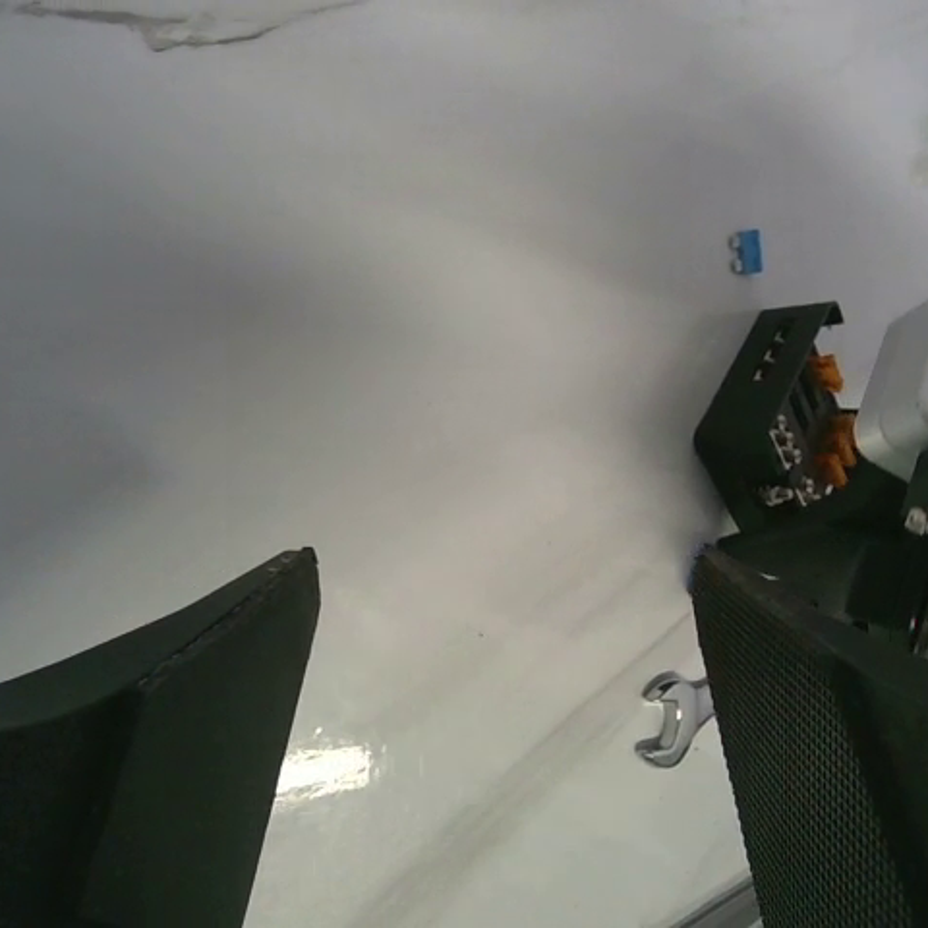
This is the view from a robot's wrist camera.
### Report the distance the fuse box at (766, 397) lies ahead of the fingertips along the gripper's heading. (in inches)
5.3 in or so.

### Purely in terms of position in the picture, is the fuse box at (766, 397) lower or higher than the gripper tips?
The fuse box at (766, 397) is higher in the picture.

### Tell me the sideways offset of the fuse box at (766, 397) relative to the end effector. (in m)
Looks like 0.111 m right.

